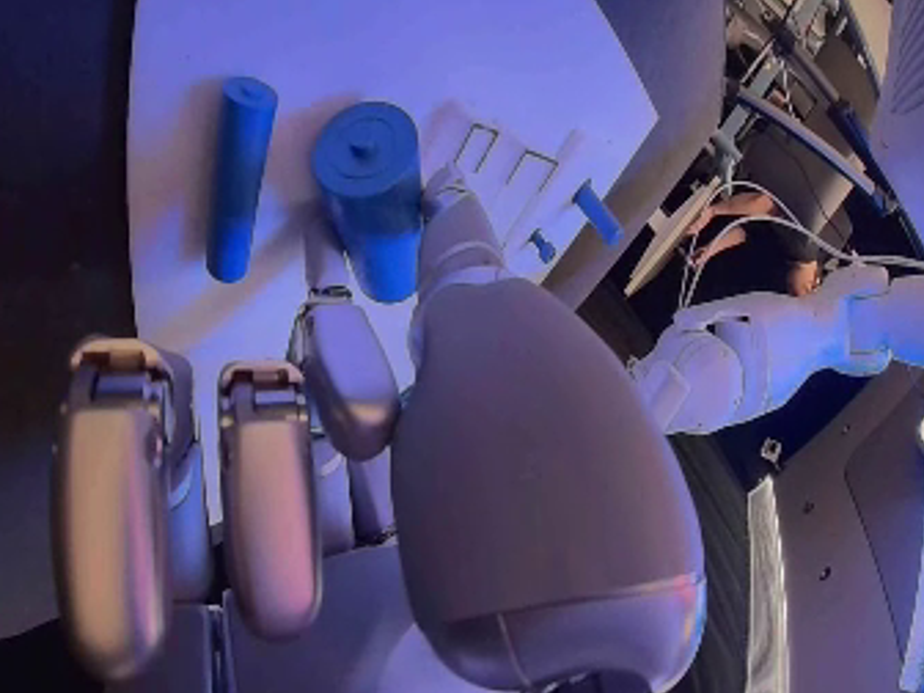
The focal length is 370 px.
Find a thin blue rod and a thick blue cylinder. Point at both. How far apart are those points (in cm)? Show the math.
Thin blue rod: at (240, 171), depth: about 8.7 cm
Thick blue cylinder: at (367, 188), depth: about 10.5 cm
Difference across the image: about 3.1 cm
Depth difference = 10.5 - 8.7 = 1.8 cm
Distance = sqrt(difference across the image^2 + depth difference^2) = sqrt(3.1^2 + 1.8^2) = 3.6 cm
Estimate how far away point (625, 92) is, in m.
0.220
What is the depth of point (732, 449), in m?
2.019
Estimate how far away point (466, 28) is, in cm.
11.7
